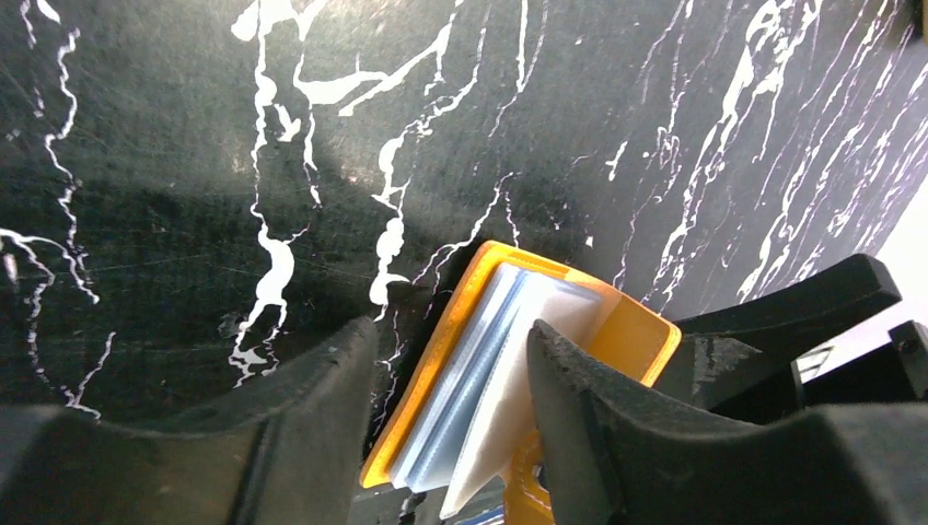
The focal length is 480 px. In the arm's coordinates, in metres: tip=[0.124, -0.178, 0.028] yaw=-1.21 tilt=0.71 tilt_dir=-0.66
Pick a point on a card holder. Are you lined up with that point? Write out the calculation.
Card holder: at (482, 317)
Spot straight below the gripper: (422, 301)
Error right in the picture ≈ 0.016 m
Error up in the picture ≈ -0.006 m
Picture right, in the arm's axes = (cos(yaw), sin(yaw)) = (cos(-1.21), sin(-1.21)) = (0.353, -0.936)
Picture up, in the arm's axes = (-sin(yaw), cos(yaw)) = (0.936, 0.353)
Move = error right * picture right + error up * picture up = 0.016 * (0.353, -0.936) + (-0.006) * (0.936, 0.353) = (0.000, -0.017) m
New position = tip + move = (0.124, -0.178) + (0.000, -0.017) = (0.124, -0.195) m
Length of the move = sqrt(0.000^2 + (-0.017)^2) = 0.017 m
Lined up (within 0.02 m)? 0.017 < 0.02, so yes
